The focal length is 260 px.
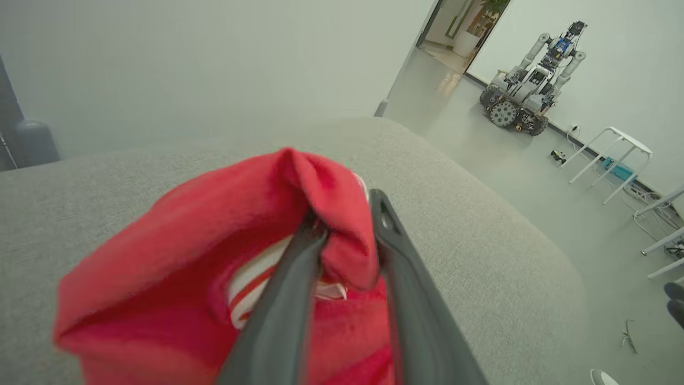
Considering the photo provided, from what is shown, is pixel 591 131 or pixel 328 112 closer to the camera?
pixel 328 112

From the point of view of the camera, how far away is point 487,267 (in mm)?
318

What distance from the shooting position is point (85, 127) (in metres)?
0.435

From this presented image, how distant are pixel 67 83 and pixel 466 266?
24.77 inches

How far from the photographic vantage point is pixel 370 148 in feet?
1.398

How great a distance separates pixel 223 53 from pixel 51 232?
451 millimetres

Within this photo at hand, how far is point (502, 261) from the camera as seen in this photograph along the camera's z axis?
33.9 centimetres

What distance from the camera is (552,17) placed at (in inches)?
108.41

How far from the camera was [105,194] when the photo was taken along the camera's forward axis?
202mm

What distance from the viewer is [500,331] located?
0.832 ft

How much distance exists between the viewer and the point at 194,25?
0.443 m

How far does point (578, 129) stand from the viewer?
2.898 m

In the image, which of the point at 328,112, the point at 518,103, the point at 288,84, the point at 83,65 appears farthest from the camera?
the point at 518,103

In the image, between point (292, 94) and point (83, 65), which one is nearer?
point (83, 65)

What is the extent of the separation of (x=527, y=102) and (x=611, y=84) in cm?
108.2

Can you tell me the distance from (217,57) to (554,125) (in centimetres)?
389.1

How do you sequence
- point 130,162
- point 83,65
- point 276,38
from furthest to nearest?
point 276,38
point 83,65
point 130,162

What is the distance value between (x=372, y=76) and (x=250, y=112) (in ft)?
1.427

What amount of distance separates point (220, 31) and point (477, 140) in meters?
2.200

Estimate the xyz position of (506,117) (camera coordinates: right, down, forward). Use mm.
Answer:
(1647, -678, 2575)

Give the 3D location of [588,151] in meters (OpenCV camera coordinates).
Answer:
(2.682, -0.364, 2.738)

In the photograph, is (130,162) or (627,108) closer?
(130,162)

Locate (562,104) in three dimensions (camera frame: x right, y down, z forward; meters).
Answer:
(2.563, -0.940, 2.929)
